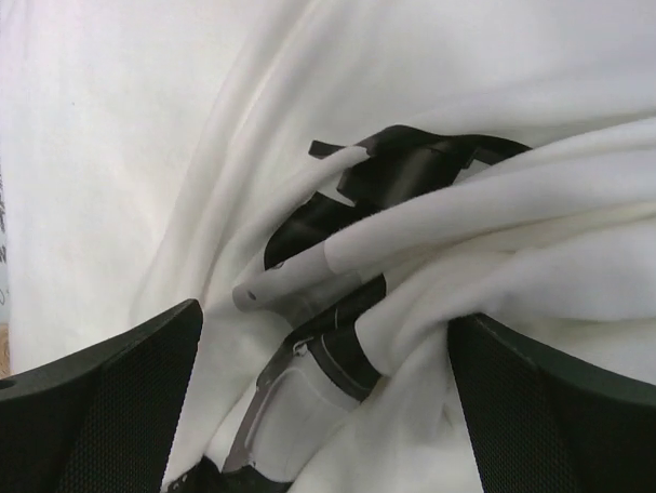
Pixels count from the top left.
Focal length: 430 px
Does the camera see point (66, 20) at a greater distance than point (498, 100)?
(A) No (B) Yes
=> (B) Yes
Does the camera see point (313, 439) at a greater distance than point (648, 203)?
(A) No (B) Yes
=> (B) Yes
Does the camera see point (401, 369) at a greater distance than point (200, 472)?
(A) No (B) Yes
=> (A) No
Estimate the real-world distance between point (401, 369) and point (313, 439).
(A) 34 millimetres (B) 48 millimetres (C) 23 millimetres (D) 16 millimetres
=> (B) 48 millimetres
